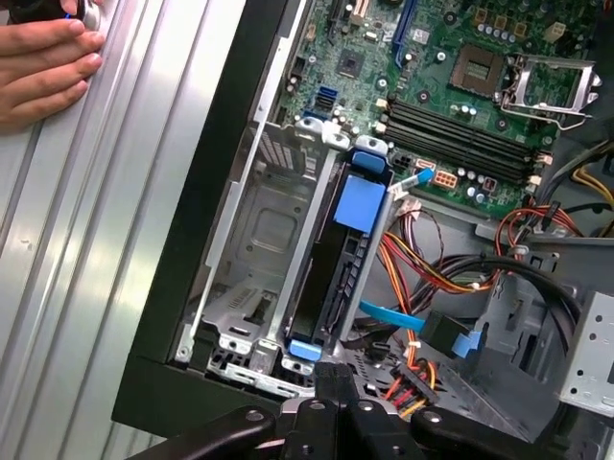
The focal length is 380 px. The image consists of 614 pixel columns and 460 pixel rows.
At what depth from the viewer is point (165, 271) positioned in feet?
0.603

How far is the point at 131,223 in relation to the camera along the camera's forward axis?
1.176ft

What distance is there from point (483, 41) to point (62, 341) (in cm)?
48.0

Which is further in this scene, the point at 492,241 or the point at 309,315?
the point at 492,241

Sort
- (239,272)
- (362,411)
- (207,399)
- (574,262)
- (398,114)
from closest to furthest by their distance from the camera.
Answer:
(362,411) < (207,399) < (574,262) < (398,114) < (239,272)

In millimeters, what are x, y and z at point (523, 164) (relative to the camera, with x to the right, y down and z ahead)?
(191, -63, 332)

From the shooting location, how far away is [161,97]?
357mm

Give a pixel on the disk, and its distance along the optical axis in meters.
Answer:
[337, 278], 0.204 meters

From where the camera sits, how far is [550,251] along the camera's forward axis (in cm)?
29.5

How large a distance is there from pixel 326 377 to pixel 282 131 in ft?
0.420

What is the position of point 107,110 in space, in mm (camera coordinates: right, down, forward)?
(-189, -118, 357)

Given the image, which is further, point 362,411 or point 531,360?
point 531,360

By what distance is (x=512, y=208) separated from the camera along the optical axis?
337 mm

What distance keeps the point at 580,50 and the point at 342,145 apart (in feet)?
0.946

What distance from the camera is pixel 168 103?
1.170 ft

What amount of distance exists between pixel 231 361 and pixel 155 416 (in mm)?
44

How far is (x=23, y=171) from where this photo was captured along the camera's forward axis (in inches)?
14.05

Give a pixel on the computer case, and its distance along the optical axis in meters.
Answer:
[246,144], 0.187 meters

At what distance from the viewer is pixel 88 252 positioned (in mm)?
359

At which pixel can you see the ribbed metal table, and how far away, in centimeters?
(86,240), 35.9 centimeters
